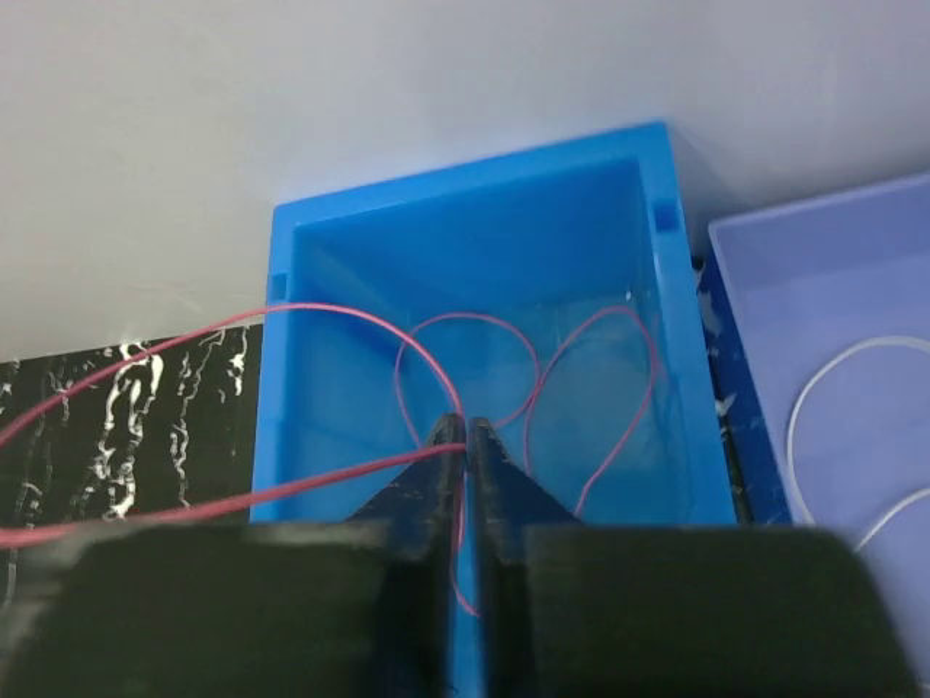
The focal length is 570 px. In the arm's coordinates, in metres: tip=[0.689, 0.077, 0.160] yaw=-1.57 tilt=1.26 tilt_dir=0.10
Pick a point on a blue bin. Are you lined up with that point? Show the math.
Blue bin: at (465, 220)
Spot straight below the gripper: (548, 496)
Gap right in the image ~ -0.011 m
Gap up in the image ~ 0.093 m
Image right, in the arm's axes = (cos(yaw), sin(yaw)) = (cos(-1.57), sin(-1.57)) = (0.001, -1.000)
Image up, in the arm's axes = (-sin(yaw), cos(yaw)) = (1.000, 0.001)
Move = gap right * image right + gap up * image up = -0.011 * (0.001, -1.000) + 0.093 * (1.000, 0.001) = (0.093, 0.011) m
Target = tip + move = (0.689, 0.077) + (0.093, 0.011) = (0.782, 0.088) m
Length of the move = sqrt(0.093**2 + 0.011**2) = 0.094 m
Lined up (within 0.02 m)? 0.094 >= 0.02, so no
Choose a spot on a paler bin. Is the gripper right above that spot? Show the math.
Paler bin: at (843, 291)
Spot straight below the gripper: (548, 496)
Gap right in the image ~ 0.140 m
Gap up in the image ~ 0.084 m
Image right, in the arm's axes = (cos(yaw), sin(yaw)) = (cos(-1.57), sin(-1.57)) = (0.001, -1.000)
Image up, in the arm's axes = (-sin(yaw), cos(yaw)) = (1.000, 0.001)
Move = gap right * image right + gap up * image up = 0.140 * (0.001, -1.000) + 0.084 * (1.000, 0.001) = (0.084, -0.140) m
Target = tip + move = (0.689, 0.077) + (0.084, -0.140) = (0.773, -0.063) m
Length of the move = sqrt(0.084**2 + (-0.140)**2) = 0.163 m
Lined up (within 0.02 m)? 0.163 >= 0.02, so no
